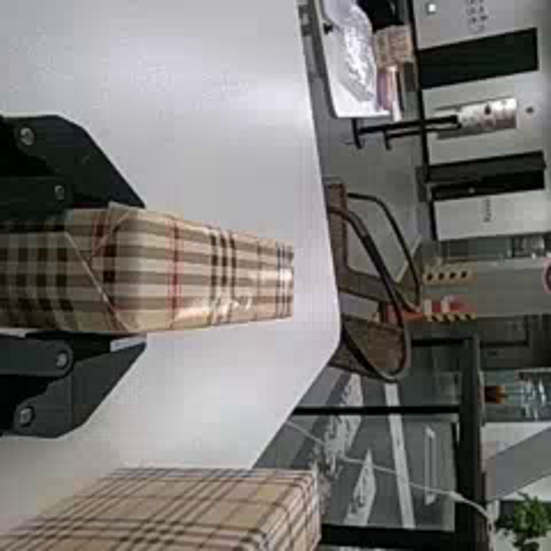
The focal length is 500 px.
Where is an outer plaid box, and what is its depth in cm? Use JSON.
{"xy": [159, 510], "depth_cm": 19.1}
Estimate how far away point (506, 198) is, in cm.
1017.6
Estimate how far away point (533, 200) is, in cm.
1004.3
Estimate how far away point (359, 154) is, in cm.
495.2
